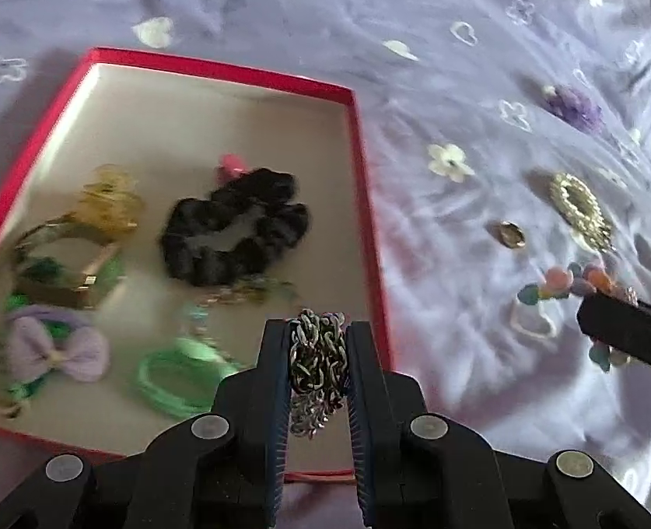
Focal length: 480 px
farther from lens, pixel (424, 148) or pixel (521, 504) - Pixel (424, 148)
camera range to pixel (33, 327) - 18.4 centimeters
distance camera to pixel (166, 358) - 21.1 centimeters
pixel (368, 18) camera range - 46.5 centimeters
